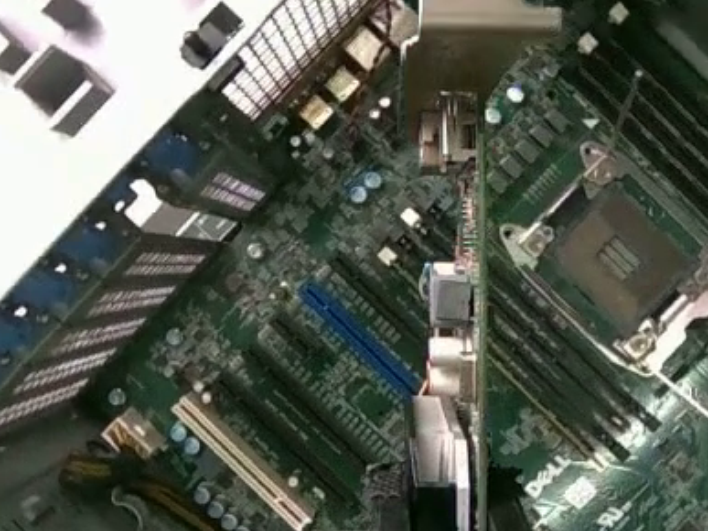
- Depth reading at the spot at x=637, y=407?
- about 0.338 m
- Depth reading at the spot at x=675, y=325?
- about 0.332 m
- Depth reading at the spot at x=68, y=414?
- about 0.350 m
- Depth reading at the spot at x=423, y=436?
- about 0.148 m
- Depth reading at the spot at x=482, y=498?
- about 0.131 m
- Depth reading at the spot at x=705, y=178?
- about 0.336 m
